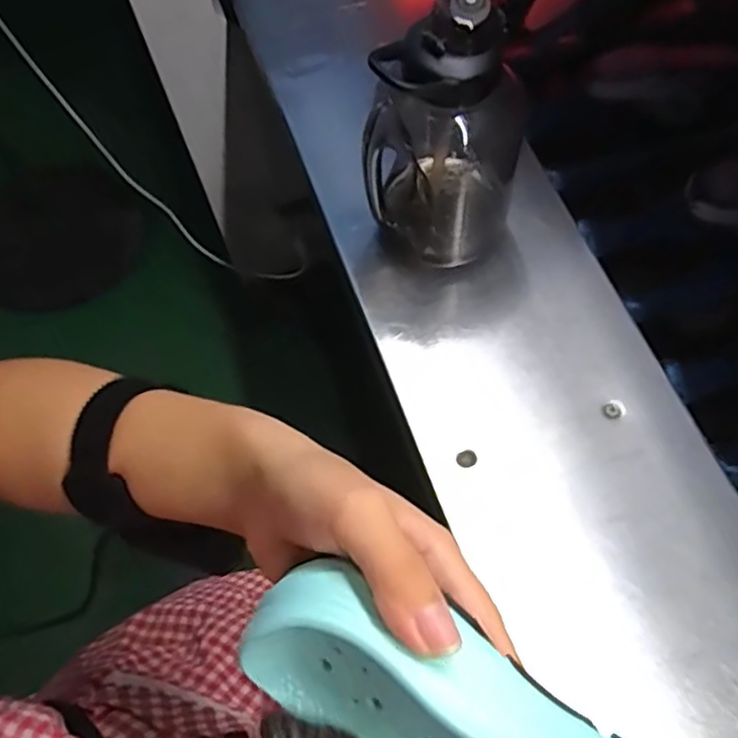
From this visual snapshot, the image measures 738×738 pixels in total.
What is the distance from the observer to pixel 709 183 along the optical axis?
25.54 inches

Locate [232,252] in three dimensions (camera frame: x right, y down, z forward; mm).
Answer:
(-272, -228, 1360)

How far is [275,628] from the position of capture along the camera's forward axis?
0.204 m

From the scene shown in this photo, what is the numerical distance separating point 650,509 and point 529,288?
0.786 feet

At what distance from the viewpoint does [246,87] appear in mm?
1078

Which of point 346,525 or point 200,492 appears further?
point 200,492

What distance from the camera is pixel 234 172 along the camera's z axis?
3.979ft

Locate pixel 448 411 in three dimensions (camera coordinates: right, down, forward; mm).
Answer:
(72, 40, 583)

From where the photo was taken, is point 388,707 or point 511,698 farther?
point 388,707

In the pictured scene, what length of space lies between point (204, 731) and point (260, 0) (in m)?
0.851

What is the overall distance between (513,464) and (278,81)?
1.777 feet

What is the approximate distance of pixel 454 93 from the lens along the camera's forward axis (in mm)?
507

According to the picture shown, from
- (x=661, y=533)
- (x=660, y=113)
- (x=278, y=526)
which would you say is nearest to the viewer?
(x=278, y=526)

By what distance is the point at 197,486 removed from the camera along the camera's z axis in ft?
0.917

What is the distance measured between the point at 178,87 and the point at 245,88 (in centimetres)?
10.2

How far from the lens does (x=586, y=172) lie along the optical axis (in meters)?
0.818

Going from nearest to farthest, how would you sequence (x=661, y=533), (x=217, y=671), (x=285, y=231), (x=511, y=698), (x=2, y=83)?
(x=511, y=698) < (x=217, y=671) < (x=661, y=533) < (x=285, y=231) < (x=2, y=83)

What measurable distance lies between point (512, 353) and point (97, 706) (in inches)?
17.26

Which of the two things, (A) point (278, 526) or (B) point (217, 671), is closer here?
(A) point (278, 526)

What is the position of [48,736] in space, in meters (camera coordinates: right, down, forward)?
(-0.153, 0.177, 0.304)

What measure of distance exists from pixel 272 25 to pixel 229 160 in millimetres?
356

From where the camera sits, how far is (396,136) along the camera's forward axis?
0.572m

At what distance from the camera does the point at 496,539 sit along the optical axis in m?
0.526
